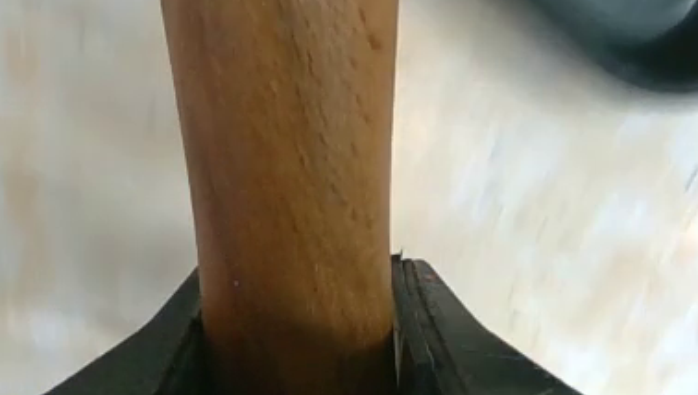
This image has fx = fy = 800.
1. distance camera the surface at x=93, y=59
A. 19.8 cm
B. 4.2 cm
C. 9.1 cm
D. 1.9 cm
A
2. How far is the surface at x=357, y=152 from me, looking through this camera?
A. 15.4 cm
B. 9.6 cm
B
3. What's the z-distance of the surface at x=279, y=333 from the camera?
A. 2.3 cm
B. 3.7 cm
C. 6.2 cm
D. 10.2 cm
D
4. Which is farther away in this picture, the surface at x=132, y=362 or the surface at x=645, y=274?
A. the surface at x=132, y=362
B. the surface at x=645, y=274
B
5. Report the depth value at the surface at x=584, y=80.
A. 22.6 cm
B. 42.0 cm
A
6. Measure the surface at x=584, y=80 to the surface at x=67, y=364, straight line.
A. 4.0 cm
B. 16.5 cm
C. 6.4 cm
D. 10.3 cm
B
